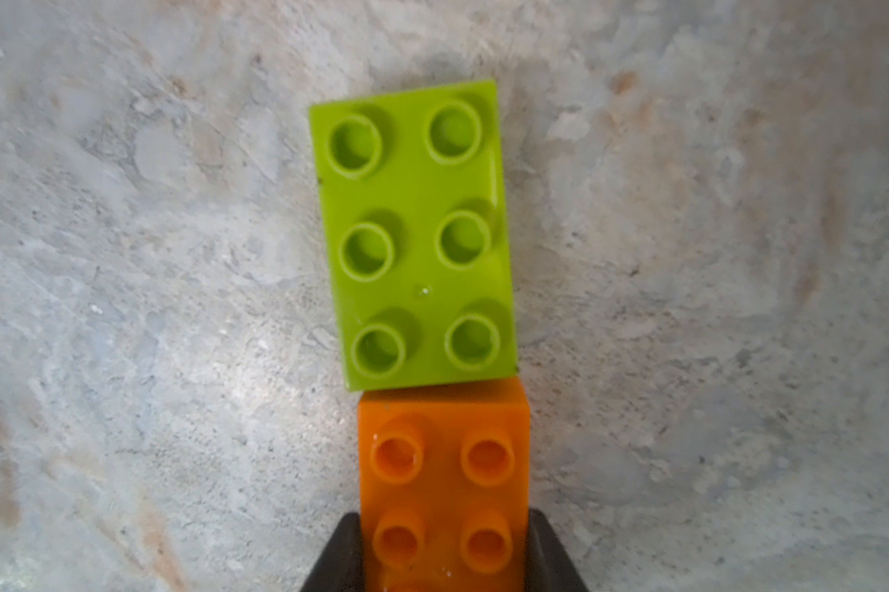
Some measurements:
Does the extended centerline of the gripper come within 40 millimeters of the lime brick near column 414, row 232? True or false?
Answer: False.
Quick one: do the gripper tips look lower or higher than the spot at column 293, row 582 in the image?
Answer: Higher.
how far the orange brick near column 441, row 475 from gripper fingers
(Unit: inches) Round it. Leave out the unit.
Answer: 1
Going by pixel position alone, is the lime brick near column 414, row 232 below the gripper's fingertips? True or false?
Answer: False.
